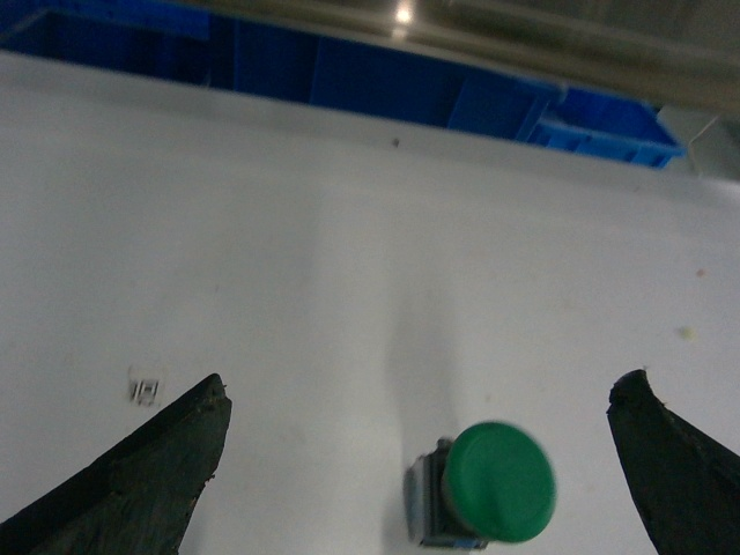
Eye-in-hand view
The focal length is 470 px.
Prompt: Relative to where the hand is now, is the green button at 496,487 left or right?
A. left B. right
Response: B

